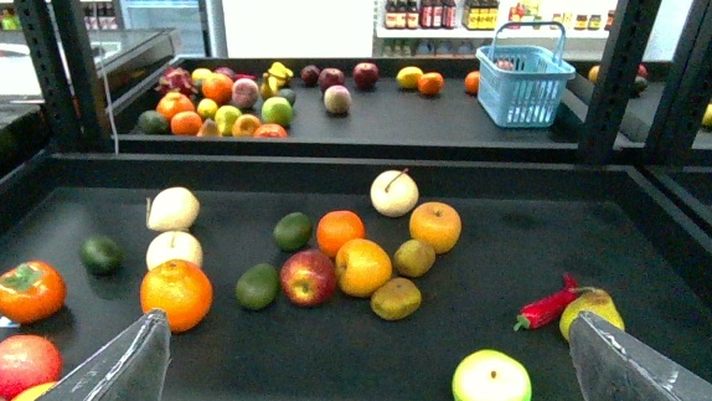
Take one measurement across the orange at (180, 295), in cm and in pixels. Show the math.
Physical span ~ 9.4 cm
Edges: (148, 273), (206, 313)
Span in the image = sqrt((206 - 148)**2 + (313 - 273)**2) = 70 px
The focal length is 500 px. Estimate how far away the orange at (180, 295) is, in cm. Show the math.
Depth = focal length * physical span / span in the image = 500 * 9.4 / 70 = 67.1 cm
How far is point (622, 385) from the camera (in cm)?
8.4
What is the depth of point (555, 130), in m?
1.37
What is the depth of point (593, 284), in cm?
76.7
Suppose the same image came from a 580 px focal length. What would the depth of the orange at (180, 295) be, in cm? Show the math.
Depth = focal length * physical span / span in the image = 580 * 9.4 / 70 = 77.9 cm
